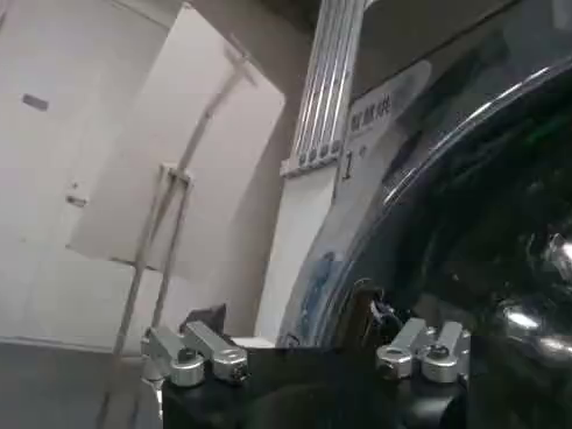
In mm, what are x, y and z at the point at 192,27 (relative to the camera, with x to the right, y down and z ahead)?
(-325, -649, 1346)

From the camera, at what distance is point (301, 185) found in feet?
6.758

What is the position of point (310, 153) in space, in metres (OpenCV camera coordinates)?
(0.124, -0.309, 1.972)

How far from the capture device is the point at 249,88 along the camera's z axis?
1.569m

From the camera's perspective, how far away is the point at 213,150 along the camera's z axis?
5.107ft

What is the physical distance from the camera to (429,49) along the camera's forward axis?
34.5 cm

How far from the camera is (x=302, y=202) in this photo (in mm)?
2007

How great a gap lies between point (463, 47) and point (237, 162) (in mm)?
1381

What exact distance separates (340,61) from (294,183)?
67.1 centimetres

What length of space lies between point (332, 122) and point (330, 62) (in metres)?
0.409

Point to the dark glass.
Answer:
[513,258]

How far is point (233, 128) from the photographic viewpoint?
1.579m

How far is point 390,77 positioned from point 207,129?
3.963 feet

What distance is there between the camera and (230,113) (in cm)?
154.9

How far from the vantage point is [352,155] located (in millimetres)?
408
